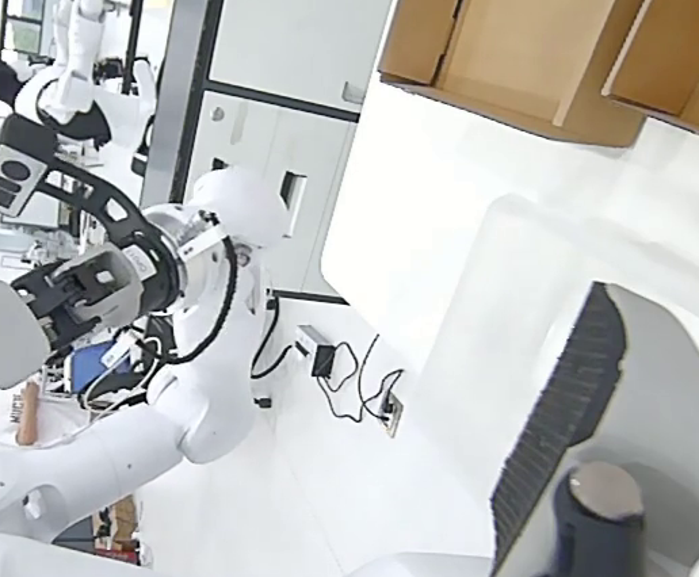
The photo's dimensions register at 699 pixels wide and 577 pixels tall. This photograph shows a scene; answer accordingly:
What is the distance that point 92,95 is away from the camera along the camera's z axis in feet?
5.838

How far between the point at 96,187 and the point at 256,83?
649mm

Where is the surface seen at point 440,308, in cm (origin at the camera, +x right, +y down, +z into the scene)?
(8.8, 2.3, 70.4)

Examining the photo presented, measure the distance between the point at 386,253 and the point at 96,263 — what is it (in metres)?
0.470

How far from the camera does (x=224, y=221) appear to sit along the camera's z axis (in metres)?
0.486

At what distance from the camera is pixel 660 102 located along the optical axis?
0.457m

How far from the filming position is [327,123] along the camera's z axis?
1109mm

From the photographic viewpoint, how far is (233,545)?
3.513m

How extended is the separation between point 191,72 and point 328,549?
83.10 inches

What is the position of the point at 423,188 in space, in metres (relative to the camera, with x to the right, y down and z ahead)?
(0.074, -0.110, 0.755)

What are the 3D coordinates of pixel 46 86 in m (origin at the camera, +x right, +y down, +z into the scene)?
(-0.858, -0.562, 1.737)

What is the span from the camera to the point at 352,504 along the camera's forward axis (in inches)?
96.33

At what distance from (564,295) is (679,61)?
0.192 meters

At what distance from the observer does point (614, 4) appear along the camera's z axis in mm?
448

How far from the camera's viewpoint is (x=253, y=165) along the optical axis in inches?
41.59

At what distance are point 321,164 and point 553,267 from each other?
2.078 feet

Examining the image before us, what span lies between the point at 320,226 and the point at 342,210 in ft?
0.785

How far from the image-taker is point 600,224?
52.6cm
